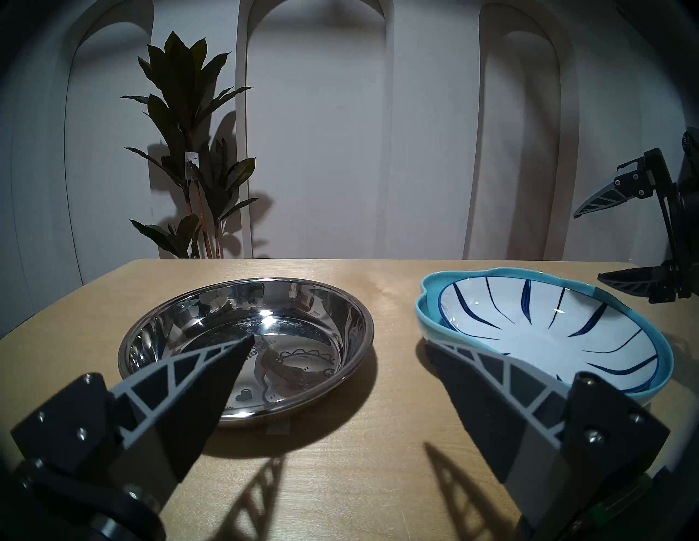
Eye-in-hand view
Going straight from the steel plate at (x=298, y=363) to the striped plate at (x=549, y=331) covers 9.9 inches.
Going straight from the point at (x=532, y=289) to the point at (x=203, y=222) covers 54.8 inches.
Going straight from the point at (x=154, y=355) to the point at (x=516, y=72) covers 89.4 inches.
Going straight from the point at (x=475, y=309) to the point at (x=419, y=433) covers 6.7 inches.
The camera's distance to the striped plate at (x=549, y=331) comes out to 9.9 inches.
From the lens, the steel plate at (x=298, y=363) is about 8.6 inches away.
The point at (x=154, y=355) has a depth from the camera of 7.7 inches.
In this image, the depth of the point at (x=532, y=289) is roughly 11.4 inches.
